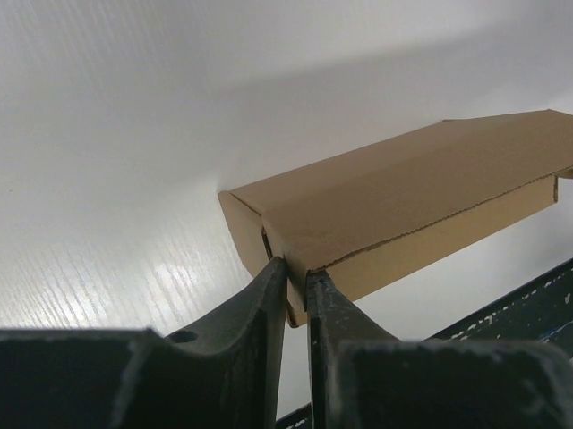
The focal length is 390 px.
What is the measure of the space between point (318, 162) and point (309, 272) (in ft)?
0.479

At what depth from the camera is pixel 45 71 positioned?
7.95 inches

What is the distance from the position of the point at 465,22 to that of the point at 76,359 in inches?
12.76

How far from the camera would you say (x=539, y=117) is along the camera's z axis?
20.5cm

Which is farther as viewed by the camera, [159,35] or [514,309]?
[514,309]

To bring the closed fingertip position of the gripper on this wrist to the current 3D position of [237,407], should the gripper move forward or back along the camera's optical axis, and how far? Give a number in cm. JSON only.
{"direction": "back", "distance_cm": 9.0}

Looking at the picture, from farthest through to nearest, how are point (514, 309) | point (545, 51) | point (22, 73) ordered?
1. point (514, 309)
2. point (545, 51)
3. point (22, 73)

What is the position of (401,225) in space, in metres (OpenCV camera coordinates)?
(0.041, 0.004, 0.136)

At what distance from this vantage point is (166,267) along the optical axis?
245 millimetres

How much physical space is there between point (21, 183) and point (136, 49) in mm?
93

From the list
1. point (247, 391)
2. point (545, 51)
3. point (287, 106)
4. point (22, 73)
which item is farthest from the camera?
point (545, 51)

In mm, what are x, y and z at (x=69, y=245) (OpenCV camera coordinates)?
(-121, 17, 224)

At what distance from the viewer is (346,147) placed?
26.7 cm

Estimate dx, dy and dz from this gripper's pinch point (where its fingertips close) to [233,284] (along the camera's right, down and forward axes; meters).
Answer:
(-0.039, 0.029, 0.113)

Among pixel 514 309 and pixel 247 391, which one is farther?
pixel 514 309

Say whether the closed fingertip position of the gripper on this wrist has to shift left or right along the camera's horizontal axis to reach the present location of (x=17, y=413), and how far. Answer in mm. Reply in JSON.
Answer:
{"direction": "left", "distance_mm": 25}

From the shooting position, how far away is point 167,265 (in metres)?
0.244

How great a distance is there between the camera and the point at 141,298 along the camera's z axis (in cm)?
24.4

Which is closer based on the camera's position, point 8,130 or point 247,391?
point 247,391

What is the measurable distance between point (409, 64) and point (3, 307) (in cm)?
29.3

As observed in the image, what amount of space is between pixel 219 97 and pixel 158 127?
0.039m

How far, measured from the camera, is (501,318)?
14.19 inches

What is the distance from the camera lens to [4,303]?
0.219 metres

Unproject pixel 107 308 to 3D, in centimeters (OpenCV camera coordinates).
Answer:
(-10.7, 5.7, 23.9)

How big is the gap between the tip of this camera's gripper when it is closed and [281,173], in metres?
0.115

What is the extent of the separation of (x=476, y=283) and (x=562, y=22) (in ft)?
0.770

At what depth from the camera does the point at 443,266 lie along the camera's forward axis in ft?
1.059
